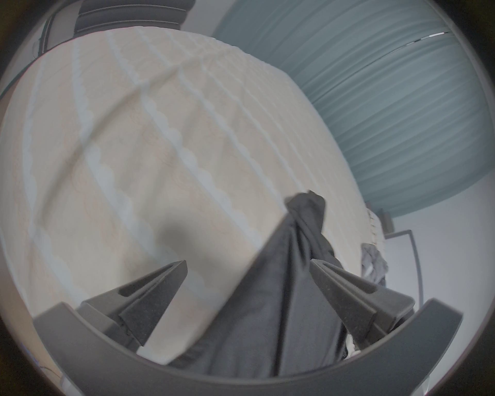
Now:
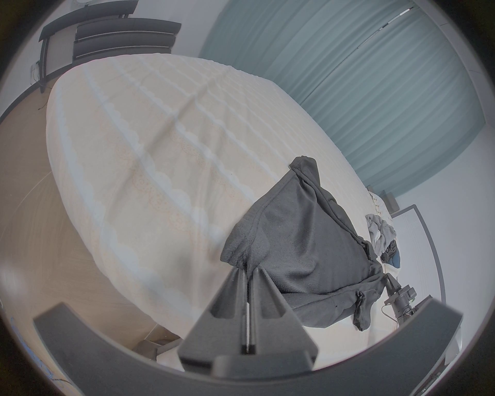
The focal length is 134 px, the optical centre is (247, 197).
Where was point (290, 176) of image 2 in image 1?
[279, 232]
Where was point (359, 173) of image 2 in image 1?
[361, 186]
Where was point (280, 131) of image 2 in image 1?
[282, 142]
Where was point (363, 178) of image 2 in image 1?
[365, 192]
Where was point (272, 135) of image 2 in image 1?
[267, 152]
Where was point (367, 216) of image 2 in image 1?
[363, 246]
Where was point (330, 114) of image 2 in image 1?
[343, 120]
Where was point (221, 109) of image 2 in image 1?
[188, 108]
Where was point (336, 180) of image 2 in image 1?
[339, 209]
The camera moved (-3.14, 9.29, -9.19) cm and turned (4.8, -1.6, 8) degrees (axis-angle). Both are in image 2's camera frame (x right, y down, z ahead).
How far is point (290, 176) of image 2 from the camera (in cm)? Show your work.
Match in image 1: (279, 232)
Lens distortion: small
Without the rotation = (279, 232) rotated by (-4.8, 1.6, -8) degrees = (289, 239)
Shift in y = 239 - 176 = 63 px
Pixels from centre = 239 - 197 = 42 px
Depth = (focal length * move down - pixels from centre * move ahead) / shift = (134 * 9.29 - 42 * (-9.19)) / 63 = (1244.86 - (-385.98)) / 63 = 1630.84 / 63 = 25.9 cm
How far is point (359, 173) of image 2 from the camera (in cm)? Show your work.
Match in image 1: (361, 186)
Lens distortion: too large to triangulate
Estimated depth ≈ 130.7 cm
